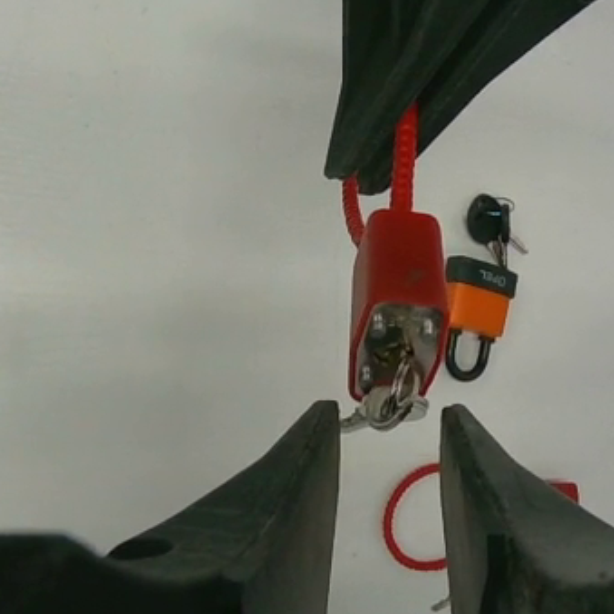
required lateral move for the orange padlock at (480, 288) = right
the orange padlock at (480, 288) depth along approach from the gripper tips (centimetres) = 21.2
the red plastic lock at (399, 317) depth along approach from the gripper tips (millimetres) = 11
